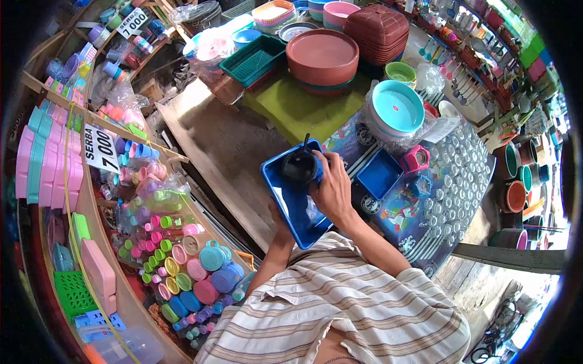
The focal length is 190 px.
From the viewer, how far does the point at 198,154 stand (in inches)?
59.70

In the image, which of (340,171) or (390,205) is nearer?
(340,171)

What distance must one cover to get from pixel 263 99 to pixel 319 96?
0.343 meters

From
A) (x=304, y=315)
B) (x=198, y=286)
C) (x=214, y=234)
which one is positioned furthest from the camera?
(x=214, y=234)

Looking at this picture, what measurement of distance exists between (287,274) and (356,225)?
20.0 centimetres

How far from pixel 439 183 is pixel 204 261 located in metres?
1.309

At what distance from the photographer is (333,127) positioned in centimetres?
100.2

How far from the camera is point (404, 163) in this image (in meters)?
0.867

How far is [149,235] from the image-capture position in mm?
706

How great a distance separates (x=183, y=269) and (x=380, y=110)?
1.238 metres

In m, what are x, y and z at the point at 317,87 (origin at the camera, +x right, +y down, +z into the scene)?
(0.168, -0.557, 1.066)

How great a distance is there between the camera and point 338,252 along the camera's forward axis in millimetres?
444

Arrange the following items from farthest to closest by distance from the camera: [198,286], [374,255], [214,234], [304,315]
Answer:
[214,234] > [198,286] > [374,255] > [304,315]

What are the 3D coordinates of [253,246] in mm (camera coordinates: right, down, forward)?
(-261, 497, 1252)

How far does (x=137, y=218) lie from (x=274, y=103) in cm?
101.0

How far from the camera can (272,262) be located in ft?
1.432

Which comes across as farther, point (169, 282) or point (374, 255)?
point (169, 282)

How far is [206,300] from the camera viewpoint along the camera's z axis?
24.22 inches

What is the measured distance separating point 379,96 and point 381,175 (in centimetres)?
41.0

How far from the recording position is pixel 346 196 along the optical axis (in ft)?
1.287

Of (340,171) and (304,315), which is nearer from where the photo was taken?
(304,315)

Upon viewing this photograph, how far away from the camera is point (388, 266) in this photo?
344 mm

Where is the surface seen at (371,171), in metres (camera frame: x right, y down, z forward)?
(0.408, -0.029, 0.879)
